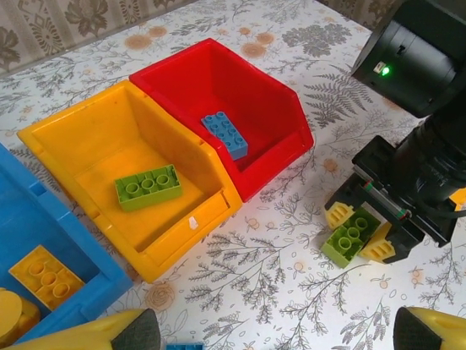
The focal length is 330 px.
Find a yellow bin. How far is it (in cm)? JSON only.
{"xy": [117, 134], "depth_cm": 37.3}
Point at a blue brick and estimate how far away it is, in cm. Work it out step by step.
Position in the image: (219, 124)
Opposite edges: (211, 115), (245, 155)
Apparent size = √((245 - 211)² + (155 - 115)²) = 52 px
True size ≈ 6.8 cm
Depth = focal length · true size / apparent size = 330 · 6.8 / 52 = 43.2 cm
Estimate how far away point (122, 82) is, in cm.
34.7
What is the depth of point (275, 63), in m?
0.517
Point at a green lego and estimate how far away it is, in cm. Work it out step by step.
Position in the image: (140, 190)
Opposite edges: (118, 197), (178, 179)
Apparent size = √((178 - 118)² + (197 - 179)²) = 63 px
True size ≈ 6.4 cm
Depth = focal length · true size / apparent size = 330 · 6.4 / 63 = 33.5 cm
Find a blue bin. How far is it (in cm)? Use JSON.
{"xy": [33, 219], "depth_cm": 33.4}
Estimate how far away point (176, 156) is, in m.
0.364
